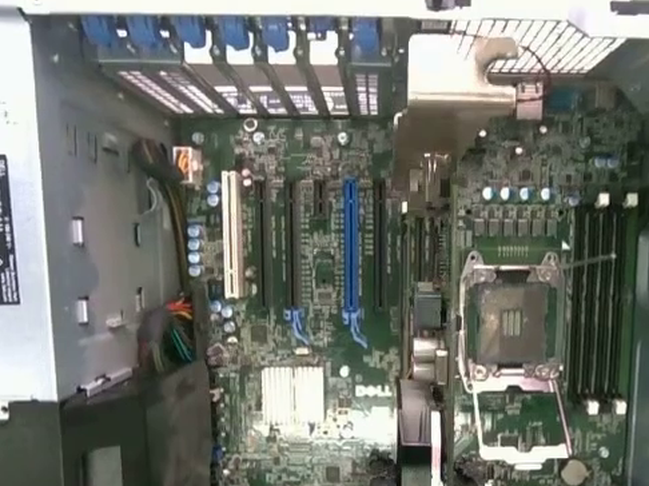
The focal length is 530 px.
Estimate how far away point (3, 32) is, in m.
0.216
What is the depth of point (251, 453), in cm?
38.8
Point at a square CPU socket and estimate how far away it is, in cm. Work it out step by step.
Pixel: (509, 338)
Edges: (508, 366), (511, 277)
Apparent size = √((511 - 508)² + (366 - 277)²) = 89 px
True size ≈ 6.5 cm
Depth = focal length · true size / apparent size = 530 · 6.5 / 89 = 38.7 cm
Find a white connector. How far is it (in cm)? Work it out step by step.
Pixel: (230, 180)
Edges: (230, 171), (235, 298)
Apparent size = √((235 - 230)² + (298 - 171)²) = 127 px
True size ≈ 8.5 cm
Depth = focal length · true size / apparent size = 530 · 8.5 / 127 = 35.5 cm
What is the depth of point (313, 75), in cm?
27.9
